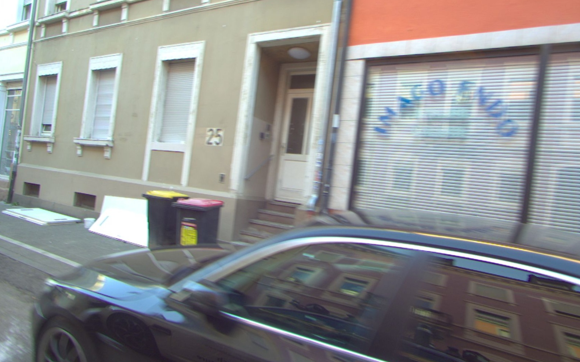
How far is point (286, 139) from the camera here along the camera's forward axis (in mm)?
7379

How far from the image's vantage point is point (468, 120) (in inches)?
193

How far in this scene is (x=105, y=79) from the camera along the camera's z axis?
8.96m

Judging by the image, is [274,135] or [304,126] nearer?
[274,135]

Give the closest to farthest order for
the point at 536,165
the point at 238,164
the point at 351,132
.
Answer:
the point at 536,165
the point at 351,132
the point at 238,164

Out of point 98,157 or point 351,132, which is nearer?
point 351,132

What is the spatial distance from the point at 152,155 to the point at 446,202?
572 centimetres

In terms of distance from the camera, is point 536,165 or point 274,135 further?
point 274,135

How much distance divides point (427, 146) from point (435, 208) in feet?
2.74

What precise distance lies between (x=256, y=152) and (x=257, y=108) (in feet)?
2.54

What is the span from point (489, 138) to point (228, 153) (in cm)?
412

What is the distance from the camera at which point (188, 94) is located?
24.7ft

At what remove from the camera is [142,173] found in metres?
7.73

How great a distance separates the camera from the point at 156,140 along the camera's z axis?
771cm

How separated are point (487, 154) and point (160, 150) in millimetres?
5936

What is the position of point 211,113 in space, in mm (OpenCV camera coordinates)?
(-1498, -1222, 6901)

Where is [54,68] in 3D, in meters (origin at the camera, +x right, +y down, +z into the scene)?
(-6.45, -2.96, 9.84)

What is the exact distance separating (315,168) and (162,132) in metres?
3.82

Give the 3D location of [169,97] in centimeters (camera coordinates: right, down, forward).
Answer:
(-260, -172, 779)

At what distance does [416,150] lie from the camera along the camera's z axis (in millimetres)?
5153

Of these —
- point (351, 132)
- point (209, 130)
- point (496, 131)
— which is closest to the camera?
point (496, 131)

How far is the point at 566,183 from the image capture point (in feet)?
14.2

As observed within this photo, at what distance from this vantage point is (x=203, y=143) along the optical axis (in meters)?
6.96
